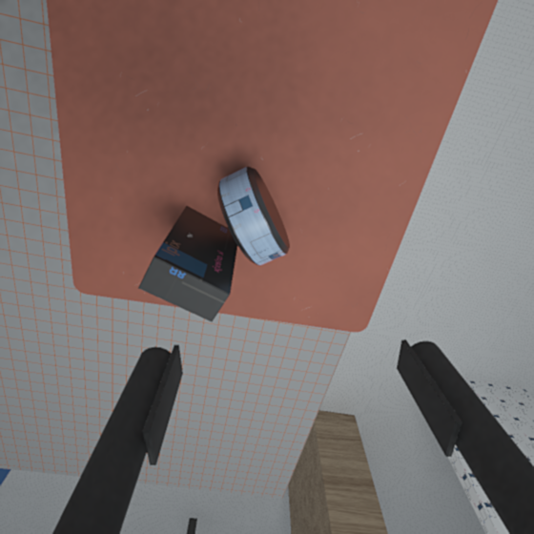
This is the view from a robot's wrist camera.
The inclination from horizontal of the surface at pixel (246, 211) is 26 deg.
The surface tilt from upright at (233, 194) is 38 deg.
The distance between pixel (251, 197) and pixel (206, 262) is 6 centimeters.
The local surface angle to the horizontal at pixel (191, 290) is 0 deg.
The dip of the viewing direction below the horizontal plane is 62 deg.
